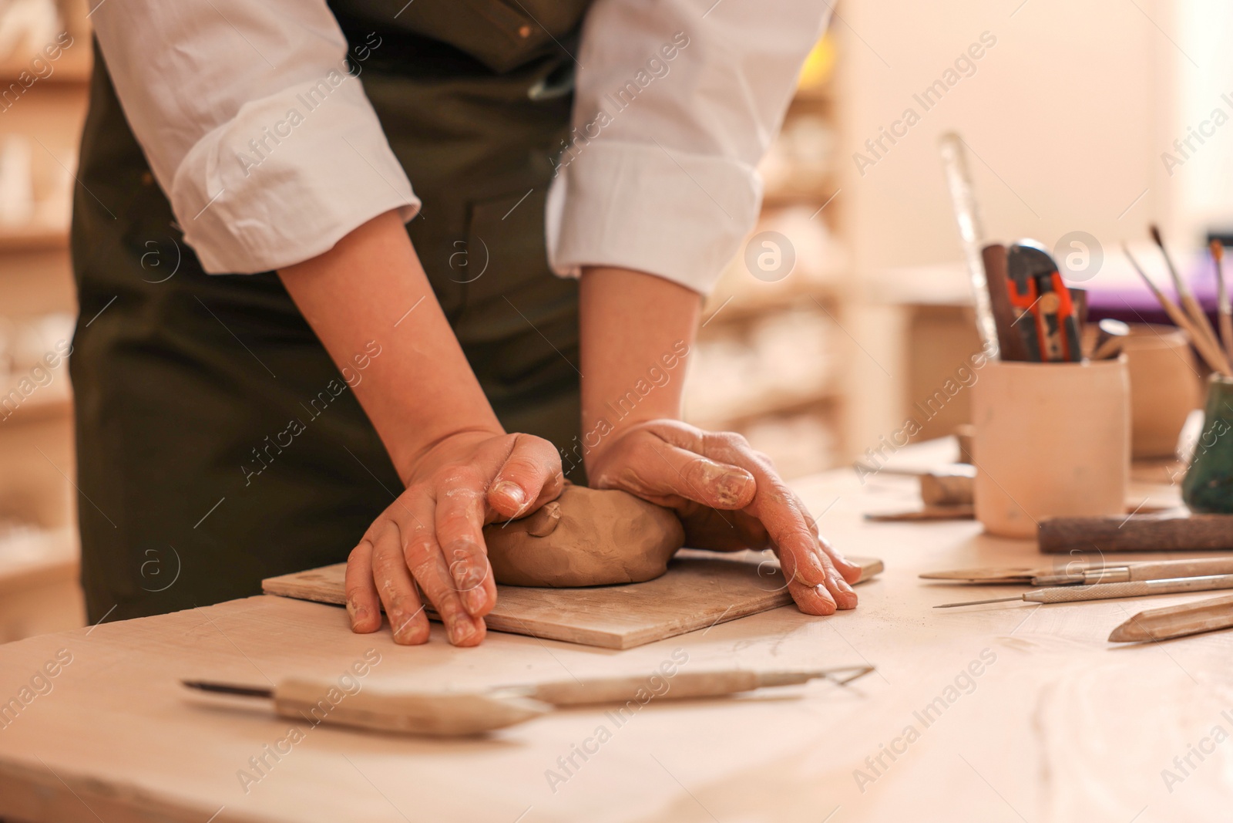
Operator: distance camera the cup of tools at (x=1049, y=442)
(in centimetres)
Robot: I'd estimate 93.2 cm.
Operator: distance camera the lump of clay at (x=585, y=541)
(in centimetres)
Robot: I'd estimate 80.3 cm.
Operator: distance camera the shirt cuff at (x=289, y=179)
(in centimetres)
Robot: I'd estimate 82.6 cm.
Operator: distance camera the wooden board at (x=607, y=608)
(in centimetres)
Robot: I'd estimate 76.5 cm.
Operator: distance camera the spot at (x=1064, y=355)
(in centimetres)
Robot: I'd estimate 93.4 cm.
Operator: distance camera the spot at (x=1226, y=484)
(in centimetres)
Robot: I'd estimate 92.5 cm.
